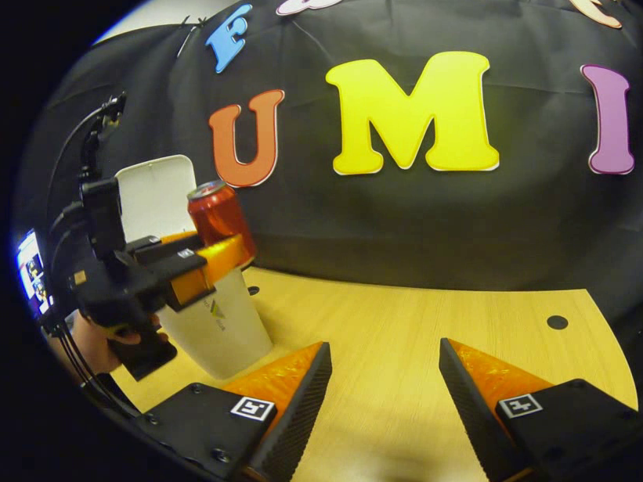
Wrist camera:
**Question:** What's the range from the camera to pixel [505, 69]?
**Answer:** Pixel [505, 69] sits about 268 mm away.

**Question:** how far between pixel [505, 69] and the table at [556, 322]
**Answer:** 627 mm

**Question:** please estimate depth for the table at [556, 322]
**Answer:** Roughly 336 mm.

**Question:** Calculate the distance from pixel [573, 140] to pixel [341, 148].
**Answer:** About 493 mm apart.

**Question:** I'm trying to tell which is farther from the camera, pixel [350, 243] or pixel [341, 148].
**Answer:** Pixel [350, 243] is the farther one.

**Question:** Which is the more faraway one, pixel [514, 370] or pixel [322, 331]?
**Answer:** Pixel [322, 331] sits farther back.

